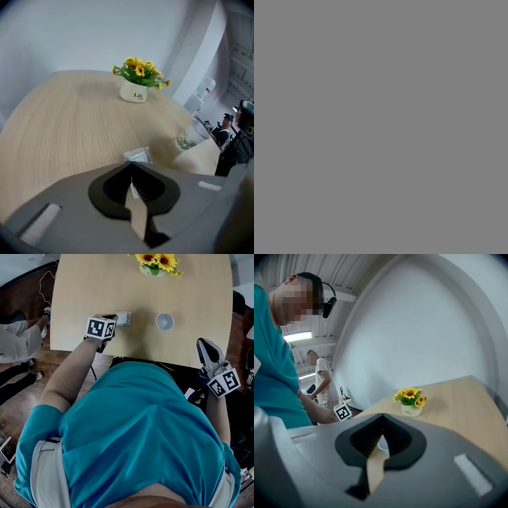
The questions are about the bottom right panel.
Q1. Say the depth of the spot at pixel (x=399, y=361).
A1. 0.986 m

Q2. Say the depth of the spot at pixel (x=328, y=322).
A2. 1.493 m

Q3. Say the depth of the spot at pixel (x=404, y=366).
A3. 0.953 m

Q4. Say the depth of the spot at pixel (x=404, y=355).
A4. 0.902 m

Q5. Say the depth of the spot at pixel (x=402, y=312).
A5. 0.703 m

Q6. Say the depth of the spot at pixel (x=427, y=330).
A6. 0.616 m

